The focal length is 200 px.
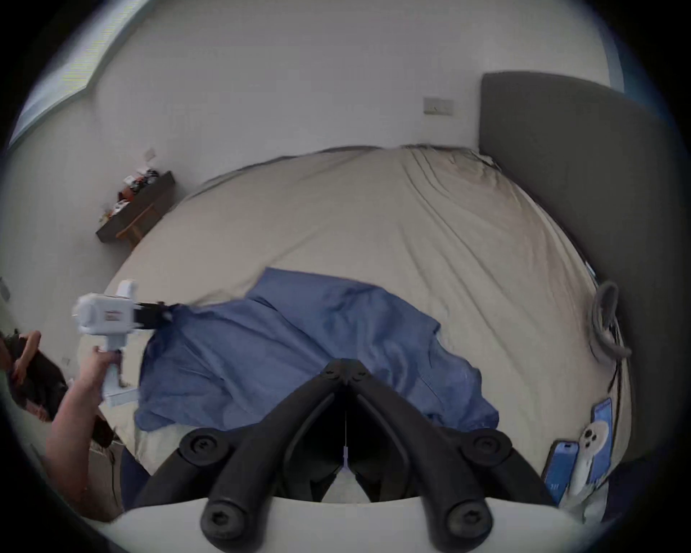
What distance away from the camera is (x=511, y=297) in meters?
0.308

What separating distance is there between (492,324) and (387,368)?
19.6cm

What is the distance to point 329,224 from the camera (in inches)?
20.91

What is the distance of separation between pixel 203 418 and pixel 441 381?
14.74 inches

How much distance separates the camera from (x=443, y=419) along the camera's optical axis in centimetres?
21.3

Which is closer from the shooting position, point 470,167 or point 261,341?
point 261,341

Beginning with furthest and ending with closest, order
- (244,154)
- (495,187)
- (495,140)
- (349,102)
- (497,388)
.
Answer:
(244,154), (349,102), (495,140), (495,187), (497,388)

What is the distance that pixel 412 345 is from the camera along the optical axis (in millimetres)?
289

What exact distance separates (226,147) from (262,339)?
4.612 feet

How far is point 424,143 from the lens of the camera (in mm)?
979

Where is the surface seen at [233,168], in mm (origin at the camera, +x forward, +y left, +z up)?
(1192, 800, 776)

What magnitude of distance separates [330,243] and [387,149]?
0.913 metres

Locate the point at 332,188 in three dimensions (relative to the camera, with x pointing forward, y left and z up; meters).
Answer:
(0.689, 0.048, 0.319)

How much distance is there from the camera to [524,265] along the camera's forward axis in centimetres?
34.9

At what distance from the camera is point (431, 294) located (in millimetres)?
344

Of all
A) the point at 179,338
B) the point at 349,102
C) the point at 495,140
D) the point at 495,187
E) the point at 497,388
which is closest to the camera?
the point at 497,388

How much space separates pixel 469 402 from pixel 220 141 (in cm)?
170.4

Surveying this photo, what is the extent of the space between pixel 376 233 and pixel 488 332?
322 mm

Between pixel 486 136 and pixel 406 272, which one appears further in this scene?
pixel 486 136

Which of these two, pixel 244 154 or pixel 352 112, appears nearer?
pixel 352 112

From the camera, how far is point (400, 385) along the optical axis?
0.252 m

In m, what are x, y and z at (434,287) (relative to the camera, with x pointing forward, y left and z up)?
(0.353, -0.164, -0.018)

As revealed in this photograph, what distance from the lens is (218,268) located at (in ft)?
1.579
